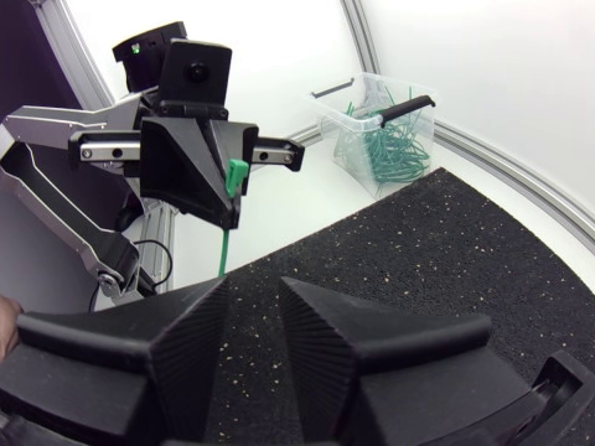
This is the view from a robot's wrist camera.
(1) Pick the nearer of the spot at <109, 242> and the spot at <20, 289>.
Solution: spot at <109, 242>
(2) How much more remote from the camera is the spot at <298, 88> than the spot at <306, 270>? Report lengths in cm.
Solution: 28.7
(3) The spot at <308, 88> is less than 100 centimetres from camera, true? Reply YES or NO.
Solution: YES
(4) Please verify whether the lens is less than 76 centimetres from the spot at <466, 290>. Reply YES or NO.
Solution: YES
(5) Estimate the distance from the camera to the spot at <36, 207>. Report lengths in cm.
Solution: 27.2
(6) What's the distance between the spot at <109, 242> and the spot at <308, 88>? Report lengths in cm.
Solution: 64.0
